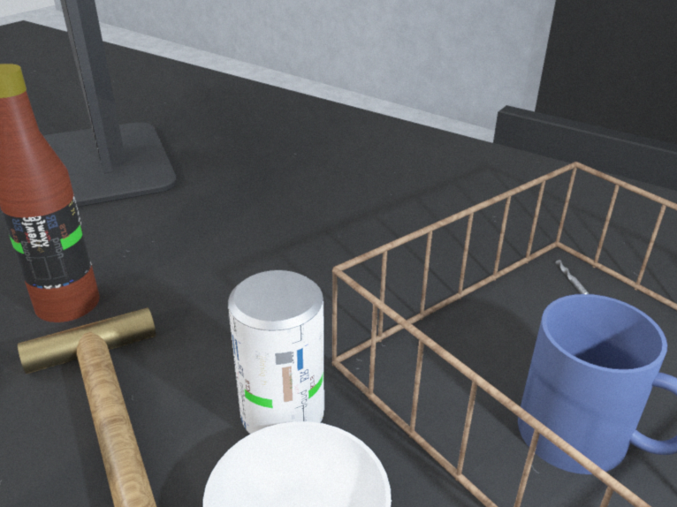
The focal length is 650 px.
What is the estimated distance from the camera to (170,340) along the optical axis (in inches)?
23.31

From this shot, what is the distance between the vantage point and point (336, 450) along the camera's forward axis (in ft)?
1.53

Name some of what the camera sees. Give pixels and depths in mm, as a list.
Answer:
- bottle [39, 206]: 545 mm
- hammer [104, 401]: 496 mm
- can [277, 349]: 436 mm

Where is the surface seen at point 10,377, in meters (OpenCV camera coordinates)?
(-0.279, 0.106, 0.552)

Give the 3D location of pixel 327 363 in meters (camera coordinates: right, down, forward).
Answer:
(-0.010, 0.097, 0.569)

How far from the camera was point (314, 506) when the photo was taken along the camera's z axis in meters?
0.45

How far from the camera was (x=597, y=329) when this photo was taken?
1.630ft

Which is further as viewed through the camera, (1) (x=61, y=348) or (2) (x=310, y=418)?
(1) (x=61, y=348)

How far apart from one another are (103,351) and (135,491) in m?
0.15

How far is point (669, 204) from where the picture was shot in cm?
60.0

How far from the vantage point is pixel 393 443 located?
49.6 cm

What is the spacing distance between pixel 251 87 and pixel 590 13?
65.74 inches

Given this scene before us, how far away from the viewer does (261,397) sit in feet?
1.52

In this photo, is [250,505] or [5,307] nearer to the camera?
[250,505]

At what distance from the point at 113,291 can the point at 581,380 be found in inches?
17.68

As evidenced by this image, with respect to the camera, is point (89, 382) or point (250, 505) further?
point (89, 382)

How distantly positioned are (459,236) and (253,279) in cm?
34.4

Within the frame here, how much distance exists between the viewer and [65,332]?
1.838 feet
